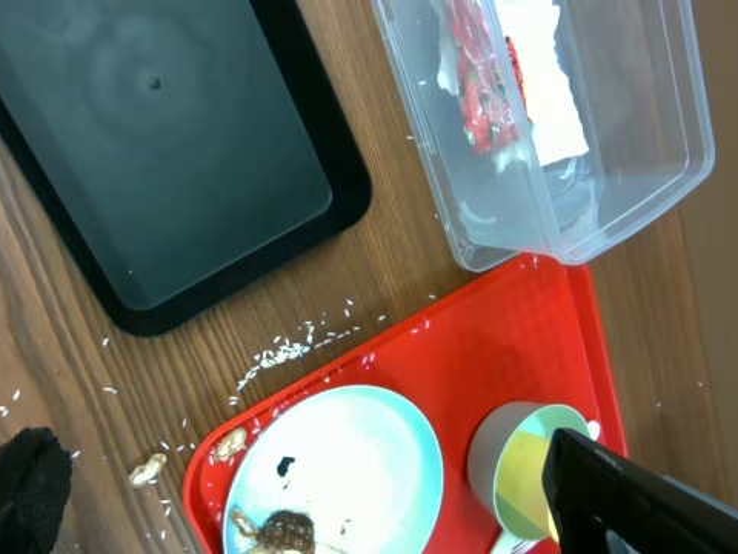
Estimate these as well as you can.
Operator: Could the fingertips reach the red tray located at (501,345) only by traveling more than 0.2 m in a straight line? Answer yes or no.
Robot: yes
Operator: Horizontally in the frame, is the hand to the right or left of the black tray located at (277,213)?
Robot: right
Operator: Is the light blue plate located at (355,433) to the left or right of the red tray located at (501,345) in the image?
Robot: left
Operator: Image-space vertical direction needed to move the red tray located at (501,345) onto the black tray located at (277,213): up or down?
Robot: up
